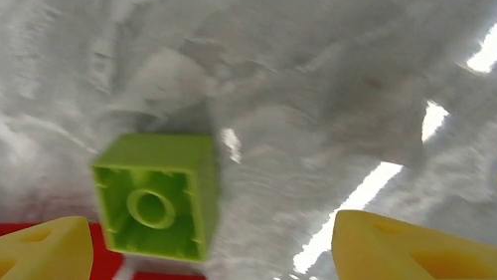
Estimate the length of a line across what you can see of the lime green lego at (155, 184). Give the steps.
True span ≈ 3.6 cm
Endpoints: (155, 135), (155, 256)
Apparent span = 256 - 135 = 121 px
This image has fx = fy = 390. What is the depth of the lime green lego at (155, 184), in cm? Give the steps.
Distance = focal length · true span / apparent span = 390 · 3.6 / 121 = 11.6 cm
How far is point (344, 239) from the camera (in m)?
0.09
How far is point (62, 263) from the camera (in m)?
0.08
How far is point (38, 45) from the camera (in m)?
0.13
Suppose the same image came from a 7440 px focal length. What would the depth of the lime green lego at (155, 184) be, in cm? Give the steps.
Distance = focal length · true span / apparent span = 7440 · 3.6 / 121 = 221.4 cm
